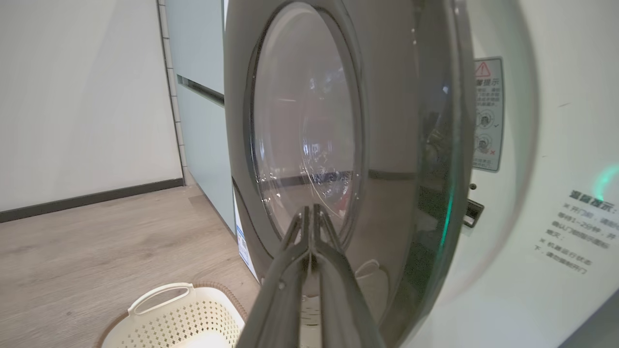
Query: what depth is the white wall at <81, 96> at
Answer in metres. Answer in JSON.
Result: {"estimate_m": 0.813}
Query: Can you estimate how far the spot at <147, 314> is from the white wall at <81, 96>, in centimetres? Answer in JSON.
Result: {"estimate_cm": 82.3}
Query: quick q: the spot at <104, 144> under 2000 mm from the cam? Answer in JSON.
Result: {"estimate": true}
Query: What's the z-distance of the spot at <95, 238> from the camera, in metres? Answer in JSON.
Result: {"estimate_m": 0.736}
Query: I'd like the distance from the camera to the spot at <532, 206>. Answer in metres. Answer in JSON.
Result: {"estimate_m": 0.142}
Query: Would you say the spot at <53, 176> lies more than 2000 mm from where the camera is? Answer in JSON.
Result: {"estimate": false}
